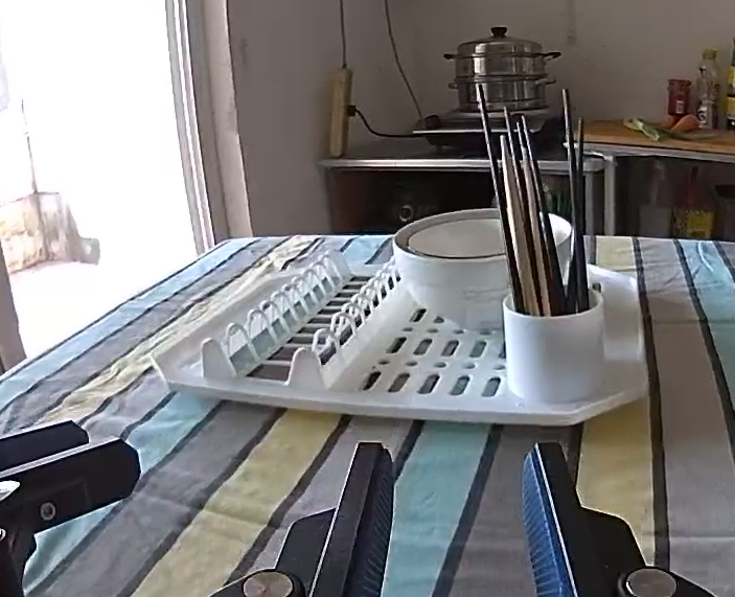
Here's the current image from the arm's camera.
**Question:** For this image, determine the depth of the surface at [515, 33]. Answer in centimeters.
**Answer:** 175

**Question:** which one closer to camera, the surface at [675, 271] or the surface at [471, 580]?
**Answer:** surface at [471, 580]

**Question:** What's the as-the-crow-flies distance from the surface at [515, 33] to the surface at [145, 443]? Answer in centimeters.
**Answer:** 169

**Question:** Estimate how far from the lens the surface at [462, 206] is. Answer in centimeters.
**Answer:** 168

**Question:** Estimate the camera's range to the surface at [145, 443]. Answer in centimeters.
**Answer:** 43

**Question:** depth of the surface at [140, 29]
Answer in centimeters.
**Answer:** 143

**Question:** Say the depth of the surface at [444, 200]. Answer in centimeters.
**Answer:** 169

